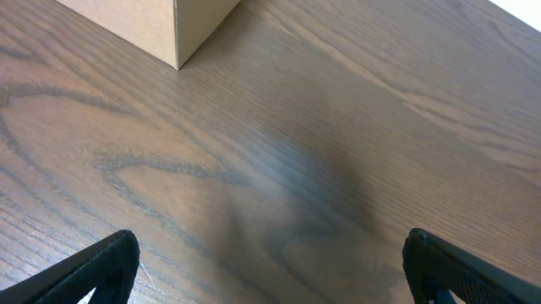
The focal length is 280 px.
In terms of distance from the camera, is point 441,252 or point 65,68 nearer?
point 441,252

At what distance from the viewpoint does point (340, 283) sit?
0.711ft

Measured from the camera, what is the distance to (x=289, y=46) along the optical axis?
30.5cm

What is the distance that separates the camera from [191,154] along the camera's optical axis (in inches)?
8.90

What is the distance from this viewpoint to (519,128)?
0.355m

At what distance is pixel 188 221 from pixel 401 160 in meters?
0.217

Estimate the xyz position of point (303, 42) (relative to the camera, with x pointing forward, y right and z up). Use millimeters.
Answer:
(313, 40, 124)

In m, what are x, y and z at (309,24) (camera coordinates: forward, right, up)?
(0.328, 0.050, 0.152)

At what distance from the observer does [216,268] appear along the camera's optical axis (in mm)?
197

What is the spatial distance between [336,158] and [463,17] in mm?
371

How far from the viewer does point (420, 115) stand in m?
0.316

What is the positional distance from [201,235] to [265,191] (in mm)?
62

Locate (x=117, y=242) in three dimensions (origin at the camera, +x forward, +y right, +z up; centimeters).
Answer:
(8.6, -4.7, -2.9)

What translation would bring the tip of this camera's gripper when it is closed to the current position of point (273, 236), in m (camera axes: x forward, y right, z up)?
(0.123, 0.004, -0.034)

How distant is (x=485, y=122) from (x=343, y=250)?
0.877 feet

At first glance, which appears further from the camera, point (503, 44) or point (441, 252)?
point (503, 44)

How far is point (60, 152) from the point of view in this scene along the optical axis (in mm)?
201

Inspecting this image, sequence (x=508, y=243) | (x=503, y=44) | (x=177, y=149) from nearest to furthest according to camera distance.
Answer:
(x=177, y=149) < (x=508, y=243) < (x=503, y=44)

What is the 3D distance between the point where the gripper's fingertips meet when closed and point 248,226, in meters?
0.124

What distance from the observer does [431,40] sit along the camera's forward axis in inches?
15.08

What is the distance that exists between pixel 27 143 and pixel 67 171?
35 millimetres

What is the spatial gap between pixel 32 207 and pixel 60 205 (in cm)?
1.6

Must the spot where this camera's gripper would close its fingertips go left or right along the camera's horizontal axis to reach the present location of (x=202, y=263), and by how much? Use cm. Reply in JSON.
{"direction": "left", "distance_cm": 4.7}

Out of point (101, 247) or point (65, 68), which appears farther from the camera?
point (65, 68)

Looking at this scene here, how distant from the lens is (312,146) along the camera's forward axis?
26.1 cm

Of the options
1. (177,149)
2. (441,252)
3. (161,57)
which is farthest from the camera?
(161,57)

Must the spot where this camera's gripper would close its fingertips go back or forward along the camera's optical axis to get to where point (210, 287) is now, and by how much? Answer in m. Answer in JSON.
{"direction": "forward", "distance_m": 0.097}
